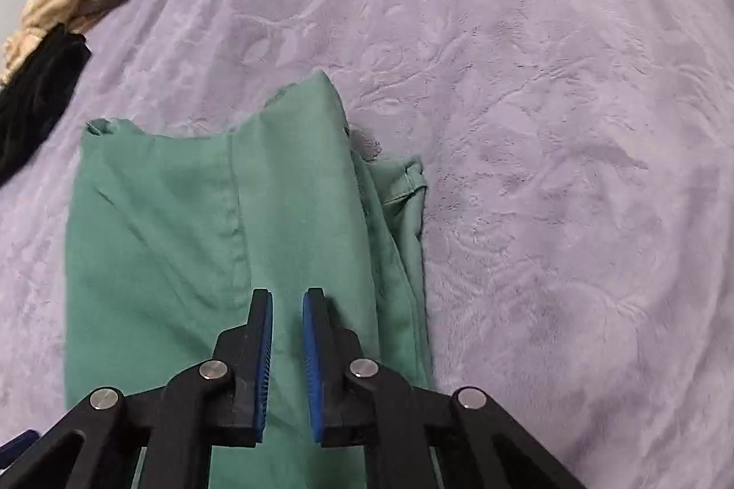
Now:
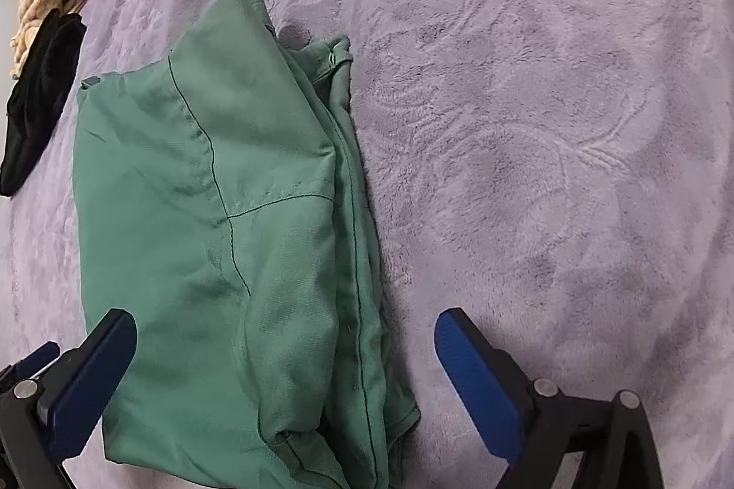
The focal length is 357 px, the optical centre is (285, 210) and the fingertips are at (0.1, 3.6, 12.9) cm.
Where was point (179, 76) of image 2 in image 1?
[237, 161]
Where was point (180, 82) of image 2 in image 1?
[237, 170]
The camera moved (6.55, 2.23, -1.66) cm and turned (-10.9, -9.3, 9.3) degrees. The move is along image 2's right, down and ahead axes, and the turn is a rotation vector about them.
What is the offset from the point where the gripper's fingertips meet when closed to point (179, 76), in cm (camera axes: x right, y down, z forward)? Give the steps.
Same point in image 1: (237, 161)
Lens distortion: too large to triangulate
Estimated depth ≈ 19.9 cm
Right of the camera ≈ -6.5 cm
Down from the camera ≈ -8.2 cm
From the fingertips = (right, down, depth) - fingertips = (-6.5, -8.2, 19.9) - (0.1, 3.6, 12.9) = (-6.6, -11.8, 7.0) cm
If I closed now, would that point be between the fingertips? no
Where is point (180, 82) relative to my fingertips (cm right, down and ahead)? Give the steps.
Same point in image 1: (237, 170)
Lens distortion: too large to triangulate
Estimated depth ≈ 19.9 cm
Right of the camera ≈ -6.4 cm
Down from the camera ≈ -7.7 cm
From the fingertips = (right, down, depth) - fingertips = (-6.4, -7.7, 19.9) - (0.1, 3.6, 12.9) = (-6.5, -11.3, 7.0) cm
If I closed now, would that point be between the fingertips? no
